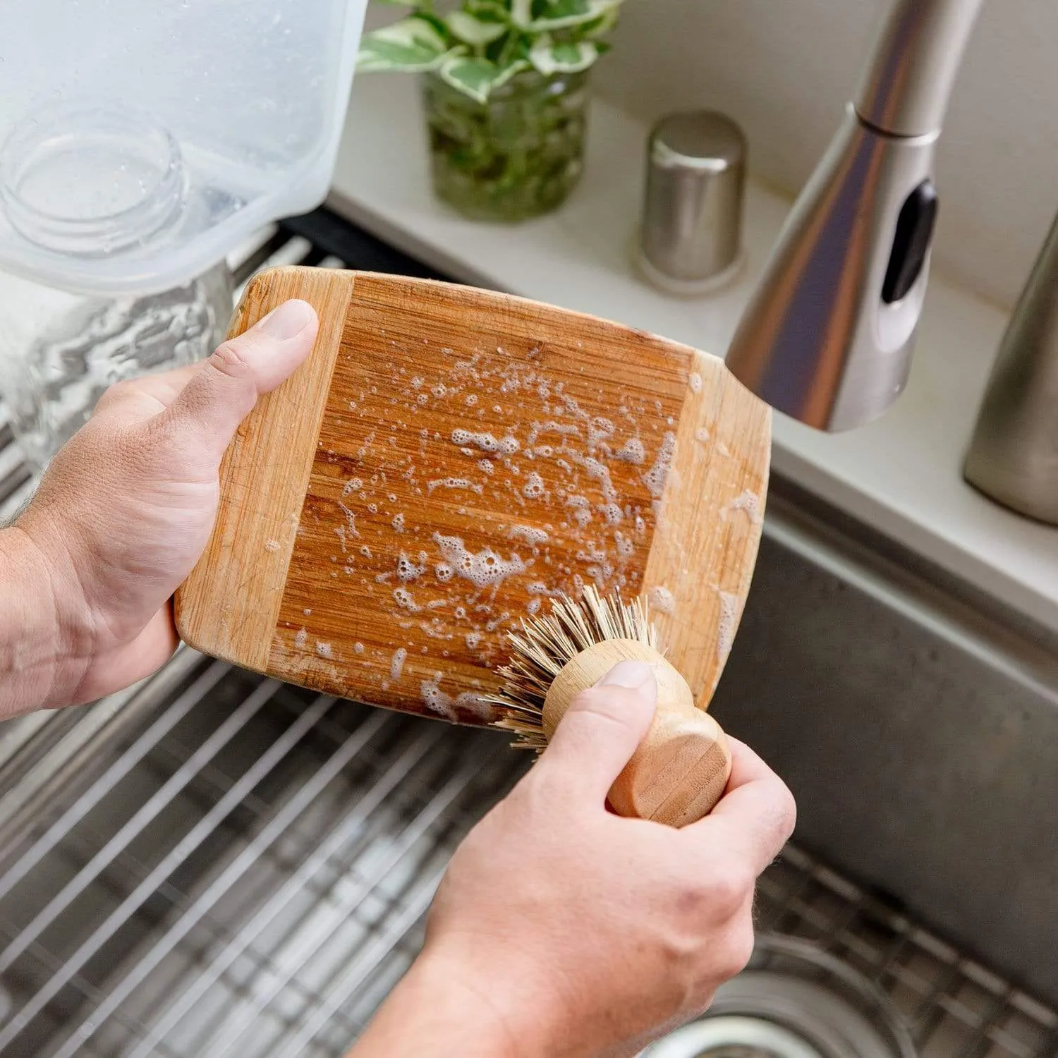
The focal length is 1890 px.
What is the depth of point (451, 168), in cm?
78.4
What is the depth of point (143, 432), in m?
0.631
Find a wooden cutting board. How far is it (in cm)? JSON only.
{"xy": [472, 492], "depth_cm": 63.9}
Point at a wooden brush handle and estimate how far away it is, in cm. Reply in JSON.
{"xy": [666, 745], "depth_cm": 57.6}
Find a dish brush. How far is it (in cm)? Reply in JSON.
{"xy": [579, 666], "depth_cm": 60.0}
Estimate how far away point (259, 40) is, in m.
0.676
